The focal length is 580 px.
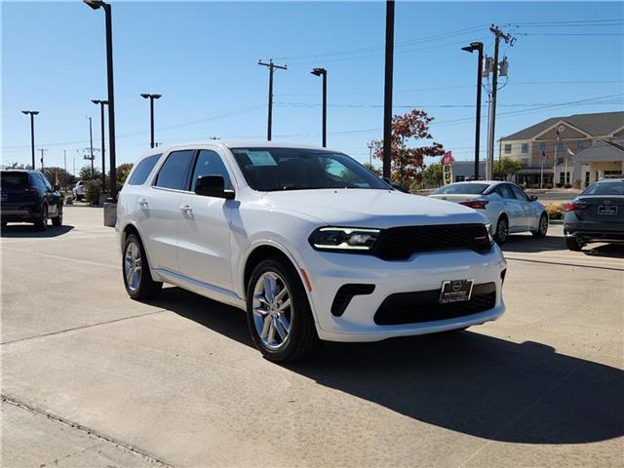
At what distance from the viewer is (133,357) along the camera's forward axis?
15.1ft

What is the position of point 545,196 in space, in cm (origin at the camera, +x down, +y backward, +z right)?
(-339, -5250, 2107)

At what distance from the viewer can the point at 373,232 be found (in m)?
4.01

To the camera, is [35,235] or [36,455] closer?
[36,455]

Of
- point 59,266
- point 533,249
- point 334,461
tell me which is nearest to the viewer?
point 334,461

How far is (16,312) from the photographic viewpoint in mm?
6082

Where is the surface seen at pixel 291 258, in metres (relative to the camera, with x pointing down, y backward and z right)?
(0.18, -4.18, -0.15)

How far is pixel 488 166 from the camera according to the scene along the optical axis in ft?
98.8

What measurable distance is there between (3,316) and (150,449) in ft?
12.0

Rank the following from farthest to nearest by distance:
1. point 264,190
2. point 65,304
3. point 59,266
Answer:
point 59,266
point 65,304
point 264,190

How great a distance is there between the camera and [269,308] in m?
4.48

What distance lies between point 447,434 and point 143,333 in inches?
121

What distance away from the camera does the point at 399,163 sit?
4097cm

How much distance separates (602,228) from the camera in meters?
10.5

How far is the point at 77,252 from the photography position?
11.2 metres

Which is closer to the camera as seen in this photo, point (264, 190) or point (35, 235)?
point (264, 190)

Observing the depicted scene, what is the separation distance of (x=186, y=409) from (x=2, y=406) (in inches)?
45.6

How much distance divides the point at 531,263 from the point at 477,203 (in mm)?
2416

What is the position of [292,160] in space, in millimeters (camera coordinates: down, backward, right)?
(-695, -5492, -189)

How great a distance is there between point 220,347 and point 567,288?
16.1ft

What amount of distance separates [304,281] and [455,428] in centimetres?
139

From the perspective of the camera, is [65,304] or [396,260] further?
[65,304]

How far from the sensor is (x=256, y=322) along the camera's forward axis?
464 cm
